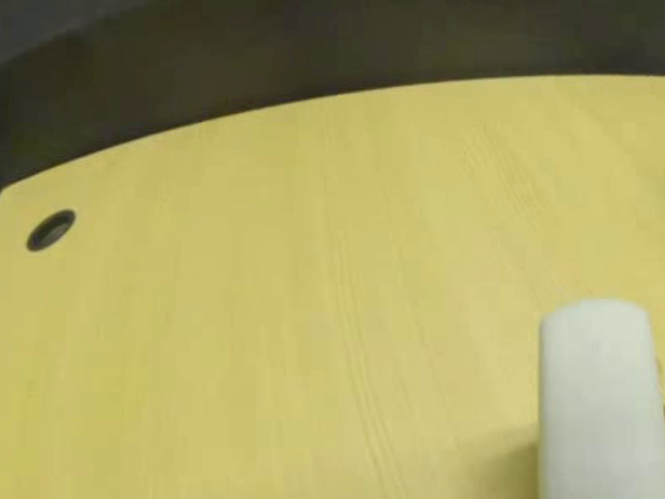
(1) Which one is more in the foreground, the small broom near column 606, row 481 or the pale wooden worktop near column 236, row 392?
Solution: small broom
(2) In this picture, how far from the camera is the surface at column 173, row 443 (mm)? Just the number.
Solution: 309
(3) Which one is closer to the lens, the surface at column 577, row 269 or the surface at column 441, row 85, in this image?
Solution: surface at column 577, row 269
